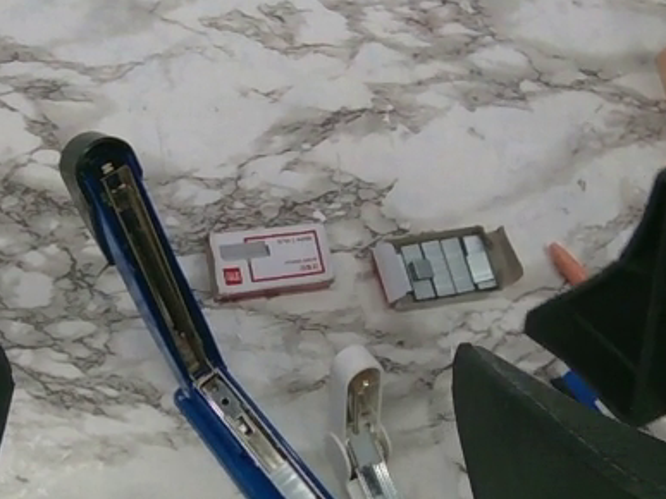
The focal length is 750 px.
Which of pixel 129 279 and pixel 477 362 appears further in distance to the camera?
pixel 129 279

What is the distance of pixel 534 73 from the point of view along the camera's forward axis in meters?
0.54

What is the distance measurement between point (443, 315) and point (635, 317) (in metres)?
0.17

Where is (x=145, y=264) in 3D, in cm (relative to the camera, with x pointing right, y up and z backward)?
(-8.3, -0.7, -32.4)

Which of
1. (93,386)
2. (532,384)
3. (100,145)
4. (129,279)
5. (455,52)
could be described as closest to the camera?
(532,384)

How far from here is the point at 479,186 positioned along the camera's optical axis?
1.619ft

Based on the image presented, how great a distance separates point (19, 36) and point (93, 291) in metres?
0.17

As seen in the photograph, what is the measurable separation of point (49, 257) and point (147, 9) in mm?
179

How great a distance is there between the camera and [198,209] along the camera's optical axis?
0.44 meters

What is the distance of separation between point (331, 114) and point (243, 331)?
0.513 ft

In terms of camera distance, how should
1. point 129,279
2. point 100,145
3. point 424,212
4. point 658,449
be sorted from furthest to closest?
1. point 424,212
2. point 129,279
3. point 100,145
4. point 658,449

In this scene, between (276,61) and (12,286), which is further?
(276,61)

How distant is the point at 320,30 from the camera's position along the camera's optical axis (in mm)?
505

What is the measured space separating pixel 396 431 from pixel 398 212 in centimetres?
13.4

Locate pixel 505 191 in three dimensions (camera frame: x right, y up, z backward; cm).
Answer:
(11.0, 3.7, -49.7)

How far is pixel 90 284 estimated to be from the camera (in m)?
0.40

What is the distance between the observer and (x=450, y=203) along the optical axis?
19.01 inches

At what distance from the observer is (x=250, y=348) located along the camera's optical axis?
415mm

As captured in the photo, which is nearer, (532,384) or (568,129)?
(532,384)

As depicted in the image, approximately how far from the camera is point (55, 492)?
361mm

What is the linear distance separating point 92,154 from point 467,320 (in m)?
0.25

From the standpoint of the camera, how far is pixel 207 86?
18.39 inches

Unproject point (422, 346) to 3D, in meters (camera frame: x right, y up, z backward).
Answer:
(0.051, -0.057, -0.443)
